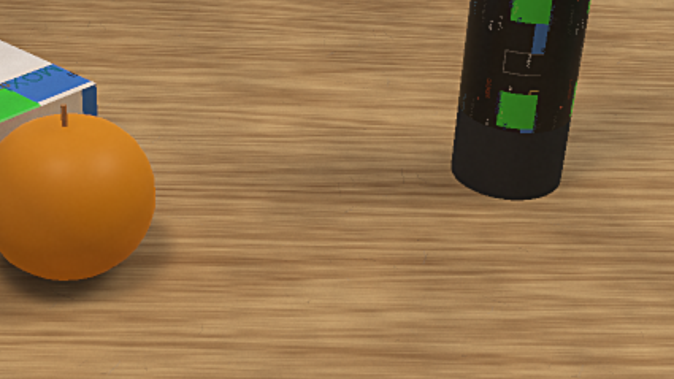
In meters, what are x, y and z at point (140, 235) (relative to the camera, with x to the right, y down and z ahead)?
(-0.086, 0.020, 0.507)

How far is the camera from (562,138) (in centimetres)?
59.3

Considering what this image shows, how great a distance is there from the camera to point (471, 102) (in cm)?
58.6

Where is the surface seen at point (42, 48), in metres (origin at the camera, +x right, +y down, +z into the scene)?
(-0.188, -0.090, 0.729)

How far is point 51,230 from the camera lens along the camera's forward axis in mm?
478

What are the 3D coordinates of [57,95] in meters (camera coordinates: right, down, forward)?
(-0.132, -0.044, 0.544)

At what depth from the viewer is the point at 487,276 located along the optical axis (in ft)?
1.77

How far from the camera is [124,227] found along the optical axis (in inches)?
19.40

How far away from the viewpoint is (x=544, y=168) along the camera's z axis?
594 millimetres

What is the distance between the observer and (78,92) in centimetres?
55.2

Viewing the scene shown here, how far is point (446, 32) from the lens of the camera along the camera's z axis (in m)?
0.79

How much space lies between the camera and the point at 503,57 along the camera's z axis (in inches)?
22.11
